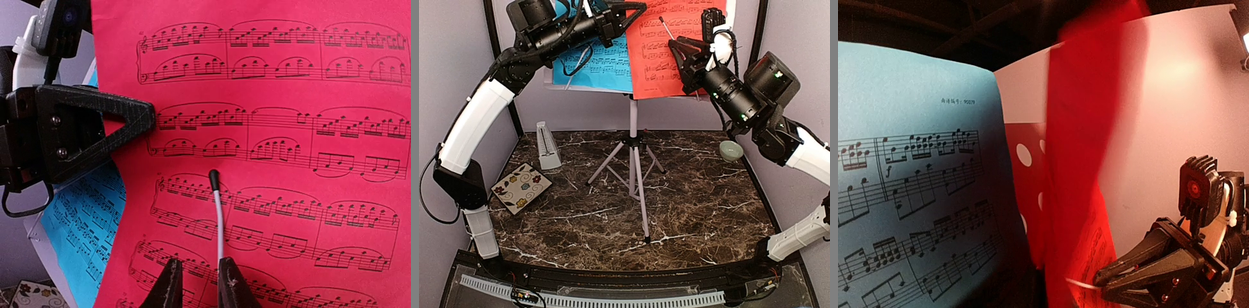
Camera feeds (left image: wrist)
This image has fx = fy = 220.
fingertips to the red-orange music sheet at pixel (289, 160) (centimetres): 6.5
